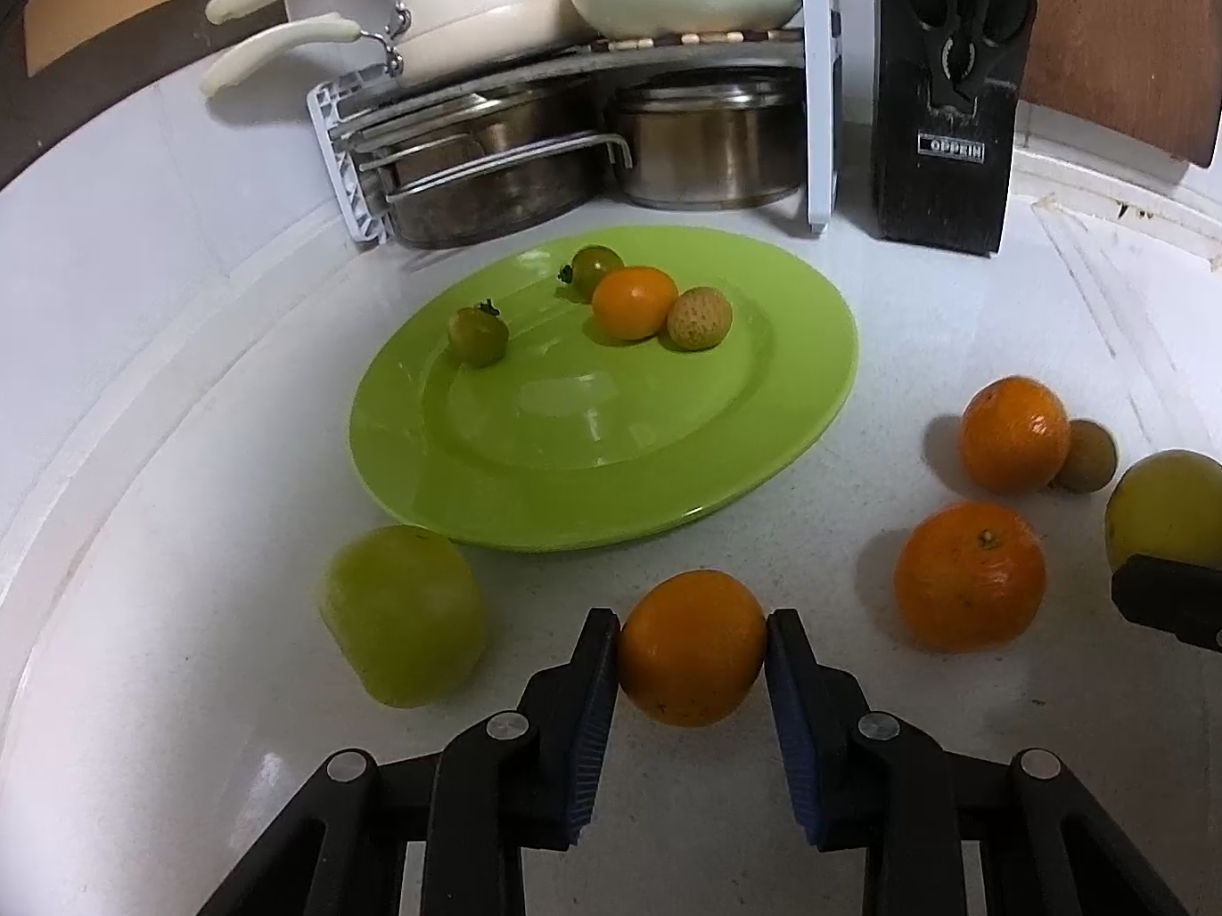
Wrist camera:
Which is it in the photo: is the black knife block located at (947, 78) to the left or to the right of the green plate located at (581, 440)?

Right.

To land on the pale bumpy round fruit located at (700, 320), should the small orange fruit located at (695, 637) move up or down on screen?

Up.

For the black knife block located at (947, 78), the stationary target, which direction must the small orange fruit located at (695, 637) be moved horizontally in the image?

Right.

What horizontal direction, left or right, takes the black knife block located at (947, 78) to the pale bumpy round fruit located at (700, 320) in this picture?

Left.

